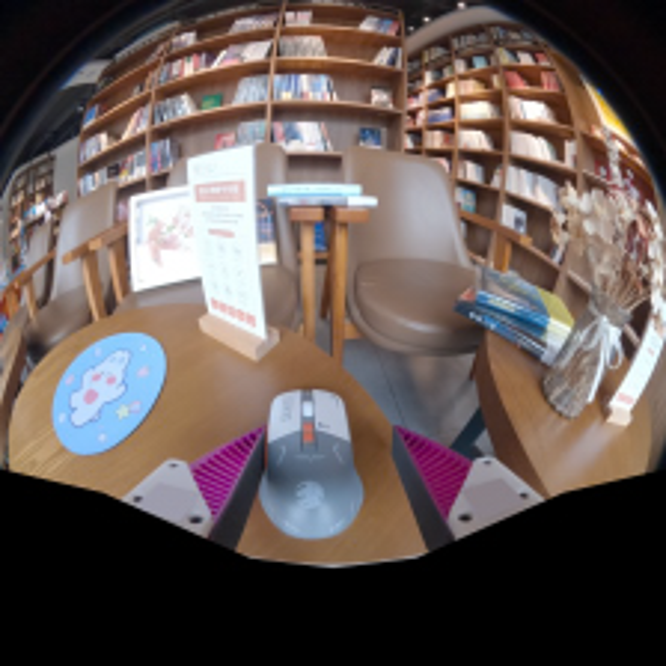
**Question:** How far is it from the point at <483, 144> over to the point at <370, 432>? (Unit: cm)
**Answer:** ~267.3 cm

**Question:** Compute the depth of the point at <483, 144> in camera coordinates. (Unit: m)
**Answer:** ~1.600 m

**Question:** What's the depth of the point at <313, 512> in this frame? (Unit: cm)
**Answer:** ~11.8 cm

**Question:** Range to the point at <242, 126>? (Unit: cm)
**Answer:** ~116.2 cm

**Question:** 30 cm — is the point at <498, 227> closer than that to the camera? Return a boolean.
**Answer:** false

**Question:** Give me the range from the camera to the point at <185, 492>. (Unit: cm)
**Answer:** ~7.2 cm

